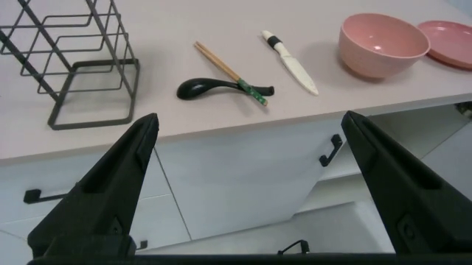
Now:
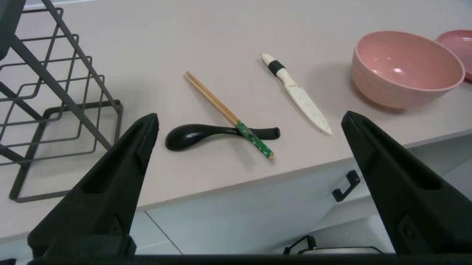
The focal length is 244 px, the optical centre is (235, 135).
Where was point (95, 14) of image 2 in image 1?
out of view
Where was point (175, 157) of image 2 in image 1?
[184, 104]
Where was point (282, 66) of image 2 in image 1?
[279, 41]
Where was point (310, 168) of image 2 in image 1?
[298, 118]
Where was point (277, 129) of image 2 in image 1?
[272, 87]
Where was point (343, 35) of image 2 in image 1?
[335, 21]
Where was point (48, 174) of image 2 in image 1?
[77, 112]
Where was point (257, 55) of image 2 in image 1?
[258, 32]
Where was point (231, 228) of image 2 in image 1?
[227, 186]
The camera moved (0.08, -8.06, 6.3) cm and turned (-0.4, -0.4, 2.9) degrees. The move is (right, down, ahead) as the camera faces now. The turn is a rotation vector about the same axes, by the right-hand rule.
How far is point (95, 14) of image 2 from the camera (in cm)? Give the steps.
Match in image 1: out of view, so can't triangulate
Estimated depth ≈ 60.5 cm
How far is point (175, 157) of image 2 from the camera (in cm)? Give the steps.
Match in image 1: (184, 104)
Lens distortion: small
Without the rotation = (184, 104) rotated by (0.4, 0.4, -2.9) degrees = (184, 105)
Disparity in y = 105 - 157 = -52 px
Pixels from centre = 105 - 135 = -30 px
Depth = (focal length * move down - pixels from centre * move ahead) / disparity = (244 * (-8.06) - (-30) * 6.3) / (-52) = (-1966.64 - (-189)) / (-52) = -1777.64 / (-52) = 34.2 cm
